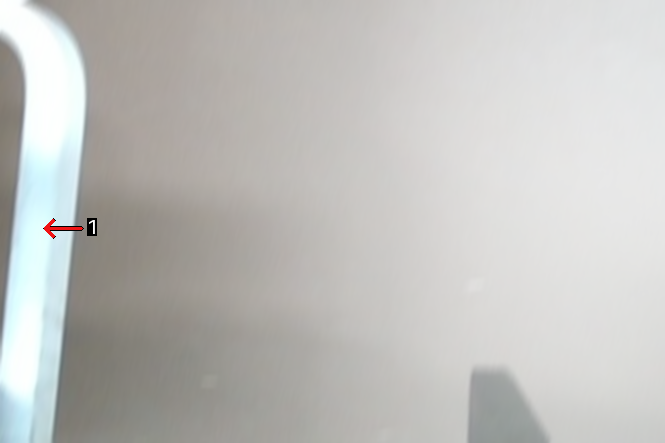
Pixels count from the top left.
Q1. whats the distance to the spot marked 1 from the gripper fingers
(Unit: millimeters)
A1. 57 mm

